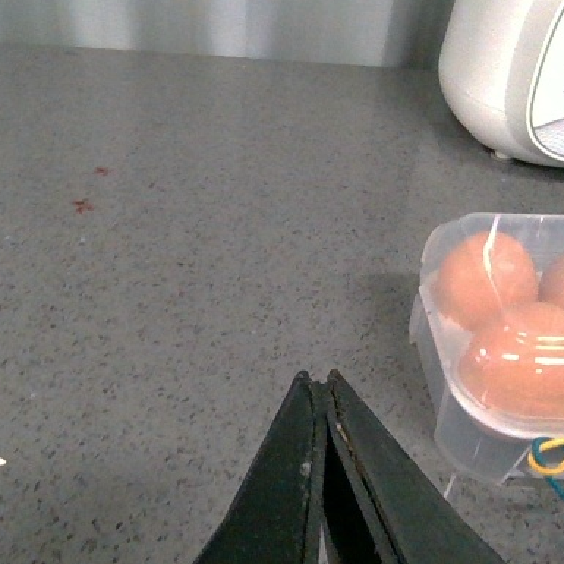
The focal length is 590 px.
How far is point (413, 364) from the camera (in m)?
0.26
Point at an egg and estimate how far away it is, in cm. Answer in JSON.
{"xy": [487, 274], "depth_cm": 22.4}
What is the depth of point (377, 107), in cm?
55.0
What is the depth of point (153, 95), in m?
0.55
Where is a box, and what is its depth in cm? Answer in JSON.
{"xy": [487, 428], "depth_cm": 19.9}
